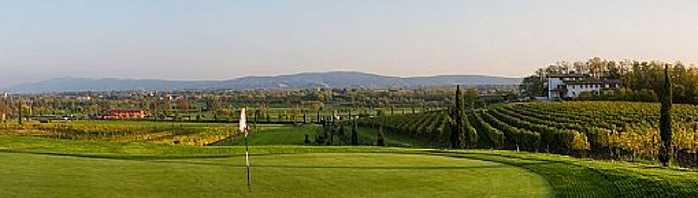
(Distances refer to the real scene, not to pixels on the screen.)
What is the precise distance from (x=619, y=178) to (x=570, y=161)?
702 centimetres

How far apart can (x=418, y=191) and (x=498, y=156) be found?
49.0 ft

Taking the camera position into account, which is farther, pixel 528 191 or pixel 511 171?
pixel 511 171

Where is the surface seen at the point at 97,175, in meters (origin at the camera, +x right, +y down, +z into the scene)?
(-8.44, 2.59, 22.53)

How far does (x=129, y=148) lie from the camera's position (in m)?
38.6

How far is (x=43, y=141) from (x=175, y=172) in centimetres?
2254

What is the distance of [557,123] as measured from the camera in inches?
2650

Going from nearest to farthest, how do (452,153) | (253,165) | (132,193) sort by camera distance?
(132,193), (253,165), (452,153)

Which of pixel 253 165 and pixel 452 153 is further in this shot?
pixel 452 153

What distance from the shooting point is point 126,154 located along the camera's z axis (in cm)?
3468

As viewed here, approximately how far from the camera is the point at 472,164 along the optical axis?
93.3 feet

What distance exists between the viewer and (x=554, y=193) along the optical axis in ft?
69.6

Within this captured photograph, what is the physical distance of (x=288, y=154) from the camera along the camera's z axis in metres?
33.8

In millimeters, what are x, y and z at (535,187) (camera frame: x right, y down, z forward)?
(6170, 2946, 22149)

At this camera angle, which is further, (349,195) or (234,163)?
(234,163)

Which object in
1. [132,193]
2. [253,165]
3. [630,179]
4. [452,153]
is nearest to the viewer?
[132,193]

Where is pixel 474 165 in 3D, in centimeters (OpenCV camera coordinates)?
(518, 279, 2776)

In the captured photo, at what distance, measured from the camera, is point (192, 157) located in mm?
33310

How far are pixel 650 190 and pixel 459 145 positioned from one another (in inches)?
1373

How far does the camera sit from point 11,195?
18699 millimetres

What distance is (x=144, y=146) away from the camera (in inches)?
1576

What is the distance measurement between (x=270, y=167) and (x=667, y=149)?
27117 mm

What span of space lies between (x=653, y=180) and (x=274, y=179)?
12.5 meters
